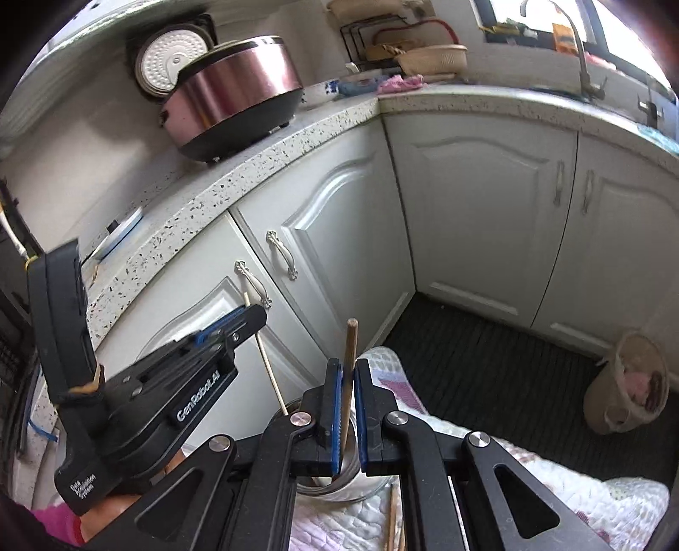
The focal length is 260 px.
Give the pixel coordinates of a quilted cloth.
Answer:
(552,479)

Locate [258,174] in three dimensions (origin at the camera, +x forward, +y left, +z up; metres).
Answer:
(0.330, 0.119, 0.181)

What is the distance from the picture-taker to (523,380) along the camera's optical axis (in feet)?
2.22

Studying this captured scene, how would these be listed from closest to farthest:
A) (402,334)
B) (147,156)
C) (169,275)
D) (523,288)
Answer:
1. (169,275)
2. (147,156)
3. (523,288)
4. (402,334)

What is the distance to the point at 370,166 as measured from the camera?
0.55 metres

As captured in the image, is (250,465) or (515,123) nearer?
(250,465)

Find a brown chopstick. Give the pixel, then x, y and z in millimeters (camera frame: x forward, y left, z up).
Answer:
(349, 365), at (114, -3, -28)

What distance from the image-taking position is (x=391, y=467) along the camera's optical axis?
0.07m

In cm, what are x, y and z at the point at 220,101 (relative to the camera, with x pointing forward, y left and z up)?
(30.7, 20.3, 33.3)

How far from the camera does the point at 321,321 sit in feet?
1.93

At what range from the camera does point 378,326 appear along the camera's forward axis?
831 mm

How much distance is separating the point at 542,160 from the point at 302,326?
62.5 centimetres

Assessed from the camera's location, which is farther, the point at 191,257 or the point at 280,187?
the point at 280,187

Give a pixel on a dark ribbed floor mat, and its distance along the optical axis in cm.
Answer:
[488,369], 74.8 cm

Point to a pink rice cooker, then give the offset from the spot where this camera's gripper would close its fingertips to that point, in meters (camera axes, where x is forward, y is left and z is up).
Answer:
[238,102], offset (0.187, 0.172, 0.366)

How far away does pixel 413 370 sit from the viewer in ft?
2.73

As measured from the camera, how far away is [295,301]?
0.50 meters

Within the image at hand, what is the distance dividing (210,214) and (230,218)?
0.148ft

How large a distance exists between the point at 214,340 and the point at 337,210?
0.43 meters

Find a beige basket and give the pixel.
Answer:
[632,382]

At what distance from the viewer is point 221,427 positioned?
43.2 cm

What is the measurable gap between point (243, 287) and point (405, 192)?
51.2cm
